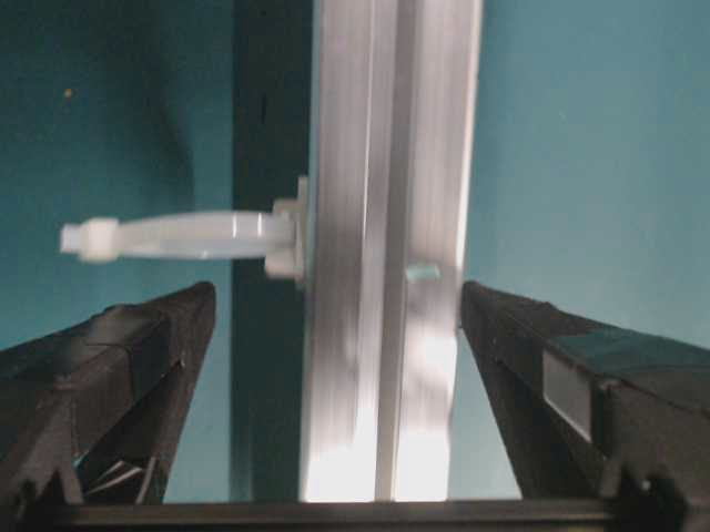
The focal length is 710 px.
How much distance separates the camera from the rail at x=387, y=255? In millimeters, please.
It's roughly 135 millimeters from the lens.
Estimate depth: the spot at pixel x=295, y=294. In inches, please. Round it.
Close to 8 inches.
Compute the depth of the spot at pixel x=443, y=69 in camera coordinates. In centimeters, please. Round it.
It's roughly 13 centimeters from the lens.
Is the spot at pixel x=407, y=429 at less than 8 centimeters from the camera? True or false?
false
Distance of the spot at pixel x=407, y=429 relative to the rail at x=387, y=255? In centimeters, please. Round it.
~4 centimeters
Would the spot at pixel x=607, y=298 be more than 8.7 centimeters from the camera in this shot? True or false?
true
